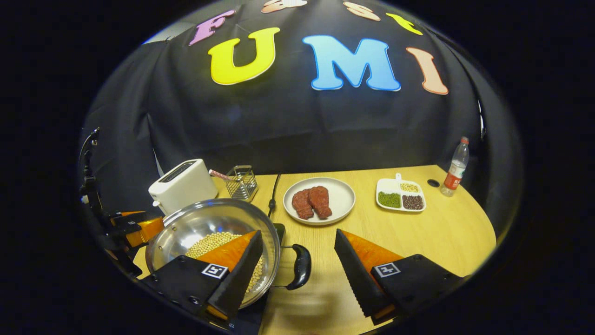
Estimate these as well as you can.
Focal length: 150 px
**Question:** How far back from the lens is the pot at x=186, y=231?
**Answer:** 24 cm

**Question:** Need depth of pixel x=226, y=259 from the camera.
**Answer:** 8 cm

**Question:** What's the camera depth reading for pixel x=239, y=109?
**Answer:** 52 cm

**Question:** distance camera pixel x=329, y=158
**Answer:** 59 cm

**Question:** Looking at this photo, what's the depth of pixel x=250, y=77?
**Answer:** 44 cm

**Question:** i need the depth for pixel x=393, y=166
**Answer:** 57 cm

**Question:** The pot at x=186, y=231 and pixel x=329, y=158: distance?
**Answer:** 56 cm

